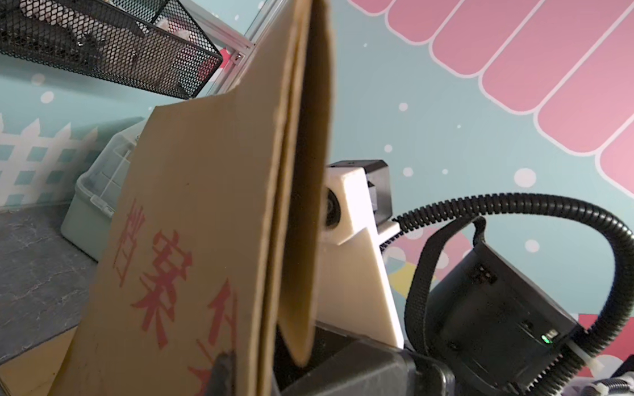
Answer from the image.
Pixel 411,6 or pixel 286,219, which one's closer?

pixel 286,219

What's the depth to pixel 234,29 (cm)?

roughly 79.4 centimetres

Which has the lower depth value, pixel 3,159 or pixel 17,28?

pixel 17,28

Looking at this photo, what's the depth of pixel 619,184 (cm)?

roughly 70.8 centimetres

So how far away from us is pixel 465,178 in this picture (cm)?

roughly 76.6 centimetres

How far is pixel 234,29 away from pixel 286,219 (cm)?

roughly 81.0 centimetres

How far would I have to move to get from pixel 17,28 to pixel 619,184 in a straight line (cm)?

roughly 84.4 centimetres

